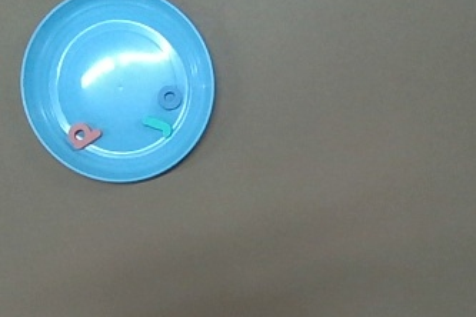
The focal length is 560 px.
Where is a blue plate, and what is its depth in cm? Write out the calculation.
Position in the image: (117, 80)
Endpoints: (22, 84), (213, 84)
Size in pixels = 213 − 22 = 191 px
Actual size ≈ 19.7 cm
Distance from the camera = focal length × actual size ÷ size in pixels = 560 × 19.7 ÷ 191 = 57.8 cm
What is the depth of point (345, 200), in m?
0.612
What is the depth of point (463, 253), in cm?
62.4
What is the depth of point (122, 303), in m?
0.619
